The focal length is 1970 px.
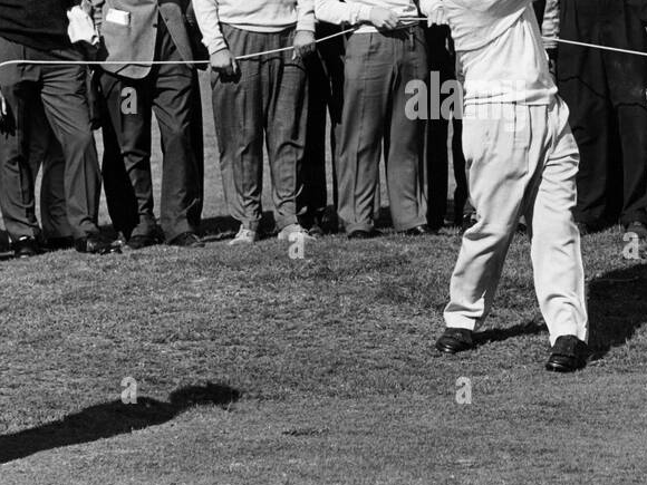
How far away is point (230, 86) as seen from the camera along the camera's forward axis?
48.2ft

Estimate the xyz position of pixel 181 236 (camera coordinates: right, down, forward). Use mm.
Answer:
(-1060, -44, 14838)

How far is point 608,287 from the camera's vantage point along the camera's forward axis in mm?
13290

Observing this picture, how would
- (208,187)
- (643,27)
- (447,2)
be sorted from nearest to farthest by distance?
1. (447,2)
2. (643,27)
3. (208,187)

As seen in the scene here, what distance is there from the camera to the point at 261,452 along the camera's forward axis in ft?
32.0

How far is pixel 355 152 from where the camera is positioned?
1472 centimetres

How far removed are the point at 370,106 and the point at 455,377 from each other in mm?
3666

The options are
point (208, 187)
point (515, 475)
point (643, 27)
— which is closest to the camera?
point (515, 475)

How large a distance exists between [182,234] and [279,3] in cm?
187

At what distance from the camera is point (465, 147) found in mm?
11675

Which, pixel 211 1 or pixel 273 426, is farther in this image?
pixel 211 1

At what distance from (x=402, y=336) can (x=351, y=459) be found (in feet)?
9.48

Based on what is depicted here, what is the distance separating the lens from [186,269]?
13.9 m

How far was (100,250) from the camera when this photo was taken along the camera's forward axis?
14.7 metres

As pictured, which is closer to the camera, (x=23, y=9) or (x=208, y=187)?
(x=23, y=9)

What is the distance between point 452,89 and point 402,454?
19.0 ft

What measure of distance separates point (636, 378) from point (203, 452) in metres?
2.99

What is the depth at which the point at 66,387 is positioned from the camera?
443 inches

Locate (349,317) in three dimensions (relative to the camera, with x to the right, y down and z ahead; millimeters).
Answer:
(170, 481, 12735)

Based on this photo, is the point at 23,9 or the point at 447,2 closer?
the point at 447,2

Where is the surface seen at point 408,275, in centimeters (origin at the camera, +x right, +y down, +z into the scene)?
(58, 23, 1351)

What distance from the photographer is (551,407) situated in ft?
35.1

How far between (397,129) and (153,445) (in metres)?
5.35
